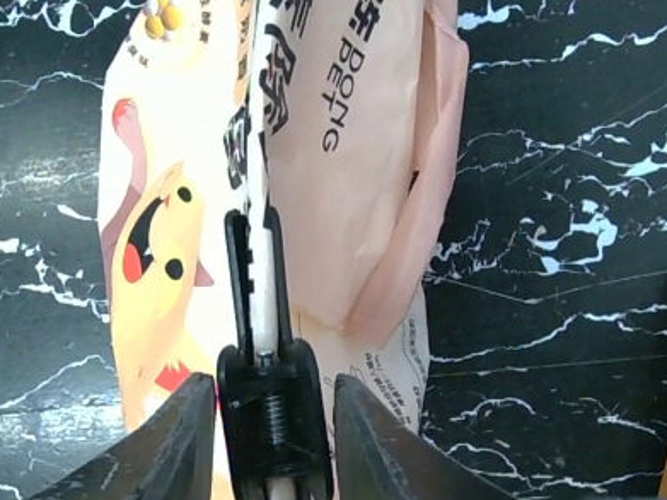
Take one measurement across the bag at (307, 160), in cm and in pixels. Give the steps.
Physical size ≈ 13.1 cm
Opposite edges: (101, 160), (454, 160)
Size in pixels = 454 - 101 = 353 px
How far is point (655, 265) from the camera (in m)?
0.32
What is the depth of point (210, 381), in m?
0.14
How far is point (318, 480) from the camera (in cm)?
15.1
